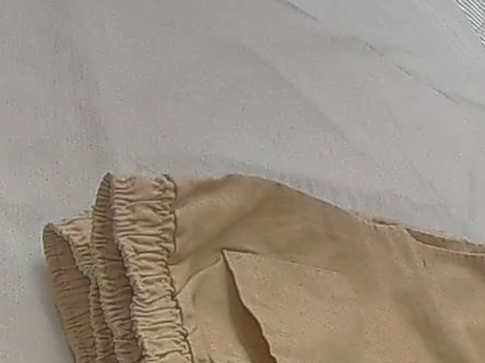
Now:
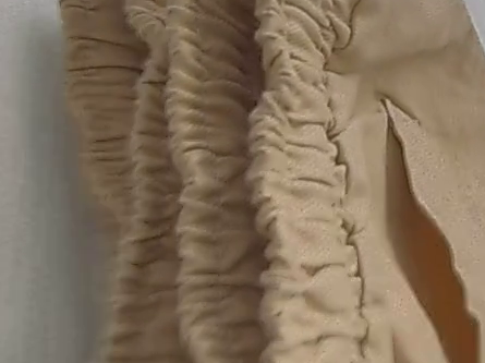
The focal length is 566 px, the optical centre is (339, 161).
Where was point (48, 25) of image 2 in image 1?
[42, 263]
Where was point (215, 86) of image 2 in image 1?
[118, 291]
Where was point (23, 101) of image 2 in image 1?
[43, 305]
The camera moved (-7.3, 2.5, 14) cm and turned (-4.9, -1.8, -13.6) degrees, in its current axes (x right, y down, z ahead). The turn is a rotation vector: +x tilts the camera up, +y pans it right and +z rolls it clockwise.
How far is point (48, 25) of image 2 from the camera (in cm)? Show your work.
In image 1: (42, 263)
Lens distortion: too large to triangulate
Estimated depth ≈ 11.5 cm
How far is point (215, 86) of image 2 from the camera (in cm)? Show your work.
In image 1: (118, 291)
Lens distortion: too large to triangulate
Estimated depth ≈ 8.6 cm
